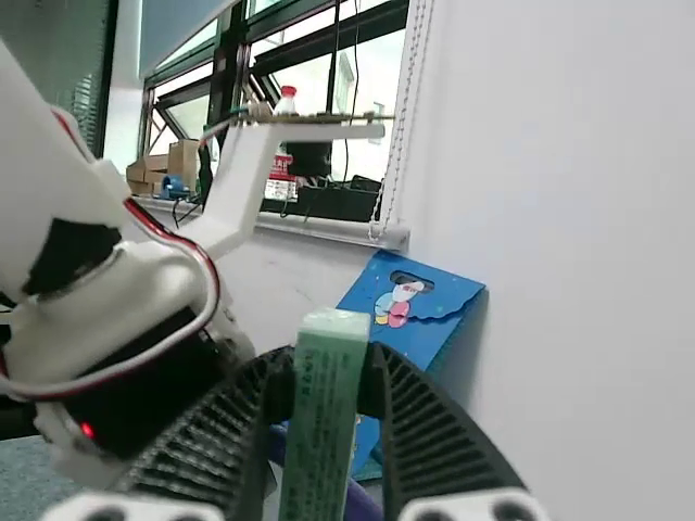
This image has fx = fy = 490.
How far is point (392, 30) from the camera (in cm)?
104.2
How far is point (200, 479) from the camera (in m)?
0.080
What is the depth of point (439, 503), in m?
0.073
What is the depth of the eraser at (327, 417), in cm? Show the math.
Actual size ≈ 1.6 cm
Endpoints: (292, 412), (355, 421)
Apparent size = √((355 - 292)² + (421 - 412)²) = 64 px
Depth = focal length × actual size / apparent size = 490 × 1.6 / 64 = 12.2 cm
